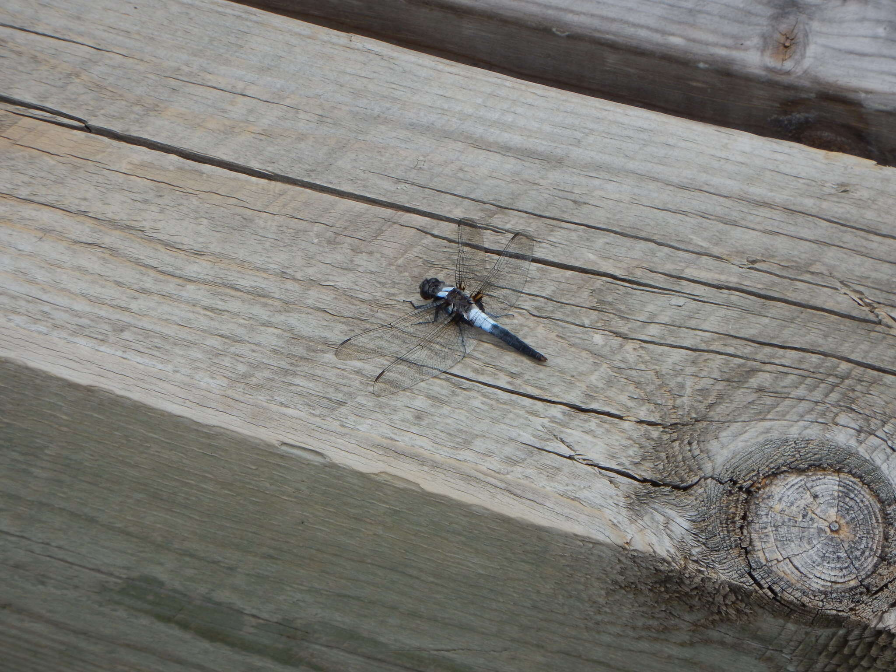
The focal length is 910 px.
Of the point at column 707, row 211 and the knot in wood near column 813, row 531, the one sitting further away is the point at column 707, row 211.
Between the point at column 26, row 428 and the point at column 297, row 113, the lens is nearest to the point at column 26, row 428.
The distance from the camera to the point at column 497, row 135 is 28.6 cm.
